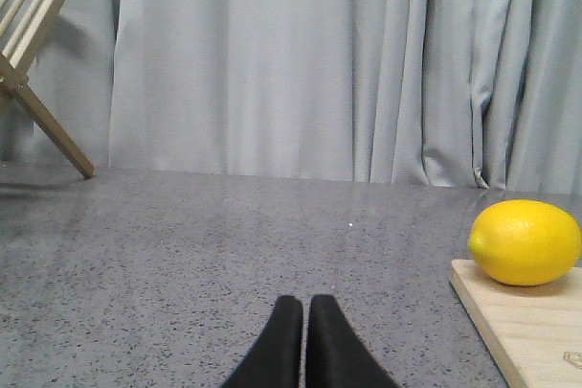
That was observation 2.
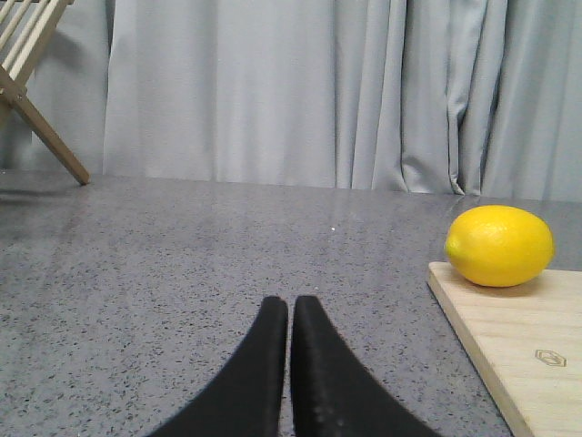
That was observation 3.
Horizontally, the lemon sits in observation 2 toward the right.
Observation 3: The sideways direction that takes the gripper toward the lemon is right.
